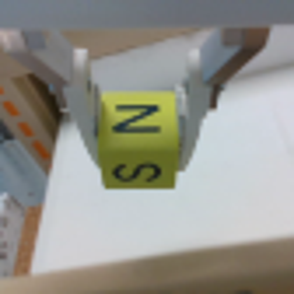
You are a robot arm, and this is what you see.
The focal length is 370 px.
Question: To grasp the yellow block near (138, 145), what opening width is needed?
Answer: 4 cm

Question: Estimate the camera's range to the yellow block near (138, 145).
Answer: 17 cm

